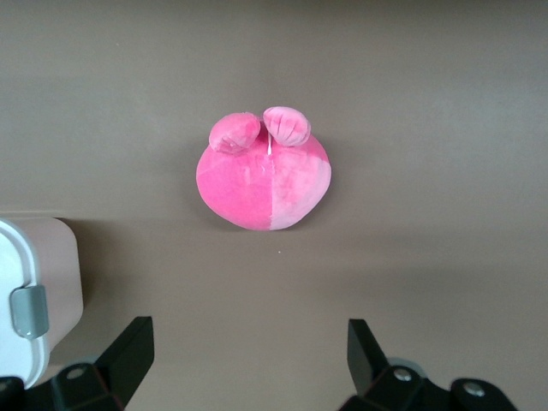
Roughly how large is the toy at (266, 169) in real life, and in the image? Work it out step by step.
Real span ≈ 17.3 cm
Opposite edges: (197, 180), (327, 160)
Span in the image = √((327 - 197)² + (180 - 160)²) = 132 px
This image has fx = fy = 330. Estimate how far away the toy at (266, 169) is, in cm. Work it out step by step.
Distance = focal length × real span / span in the image = 330 × 17.3 / 132 = 43.2 cm
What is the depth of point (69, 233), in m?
0.523
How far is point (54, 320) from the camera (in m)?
0.441
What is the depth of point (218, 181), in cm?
41.5
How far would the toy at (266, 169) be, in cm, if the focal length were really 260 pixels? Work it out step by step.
Distance = focal length × real span / span in the image = 260 × 17.3 / 132 = 34.1 cm
